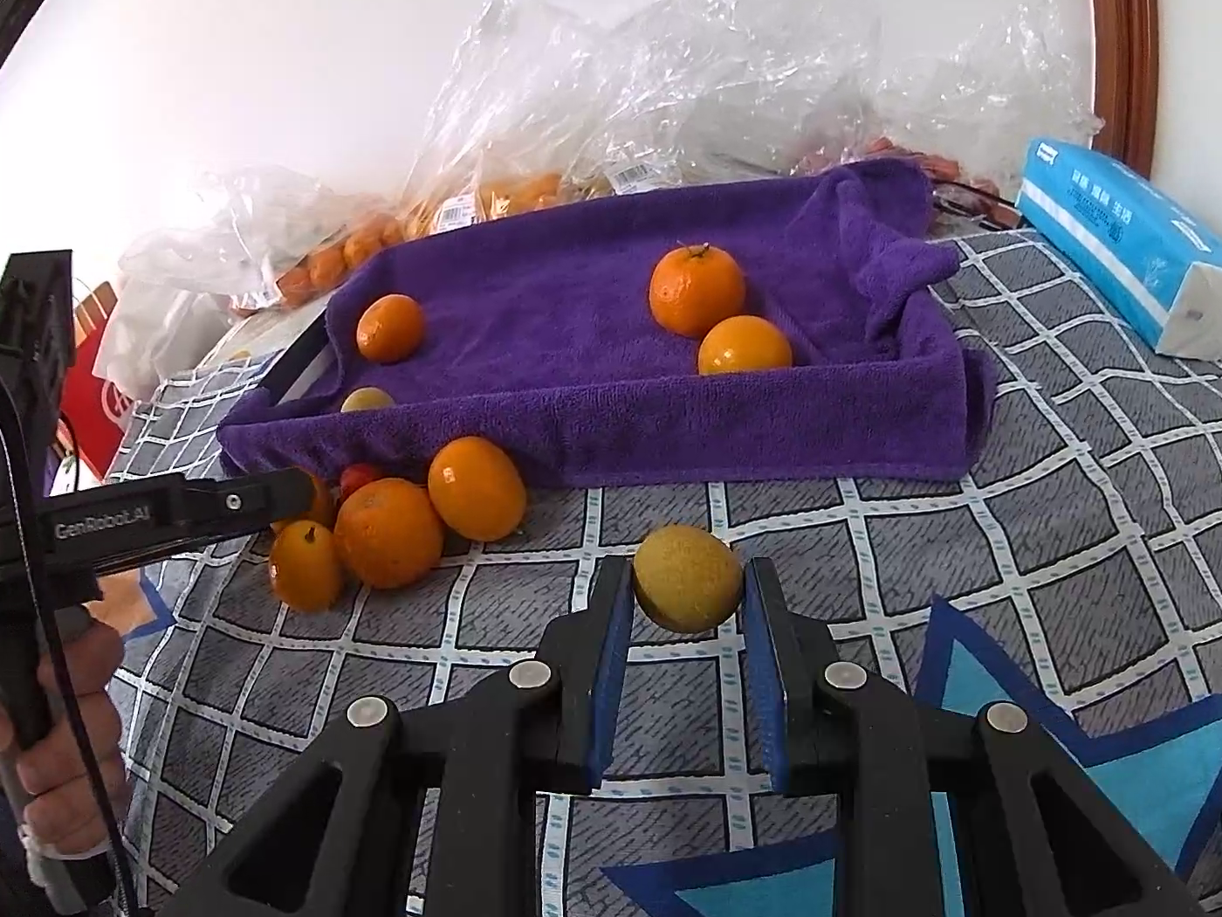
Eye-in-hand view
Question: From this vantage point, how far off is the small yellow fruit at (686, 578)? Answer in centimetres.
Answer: The small yellow fruit at (686, 578) sits about 11 centimetres away.

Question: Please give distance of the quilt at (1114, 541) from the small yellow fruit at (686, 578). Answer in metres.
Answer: It comes to 0.13 metres.

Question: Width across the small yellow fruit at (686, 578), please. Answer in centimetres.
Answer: About 2 centimetres.

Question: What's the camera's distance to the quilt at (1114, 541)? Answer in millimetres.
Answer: Depth: 120 millimetres.

